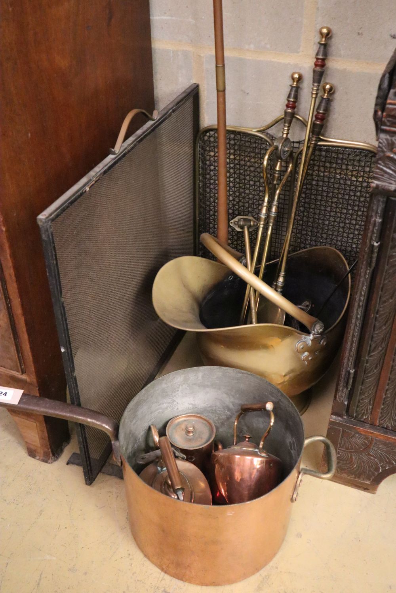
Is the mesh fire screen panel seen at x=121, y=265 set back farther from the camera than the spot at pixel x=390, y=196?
yes
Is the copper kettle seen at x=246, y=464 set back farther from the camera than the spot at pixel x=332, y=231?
no
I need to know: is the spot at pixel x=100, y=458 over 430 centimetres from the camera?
no
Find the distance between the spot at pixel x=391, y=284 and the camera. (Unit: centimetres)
145.9
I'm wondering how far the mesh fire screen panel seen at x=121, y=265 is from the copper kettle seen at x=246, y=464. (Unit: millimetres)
438
